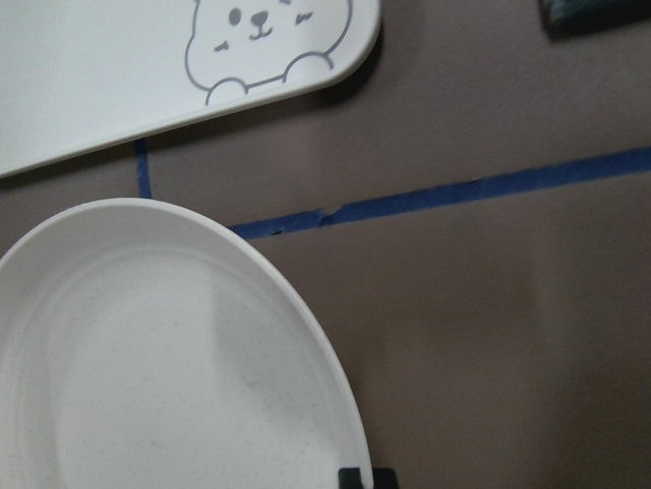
Taking depth into account, the surface at [180, 108] and the surface at [57, 401] are 166 millimeters apart.
A string stretched from the surface at [185, 163] to the surface at [119, 260] would measure 92 millimeters.
The camera sees the surface at [57, 401] at a depth of 220 millimeters.
Looking through the camera, the surface at [141, 78] is about 285 millimeters away.
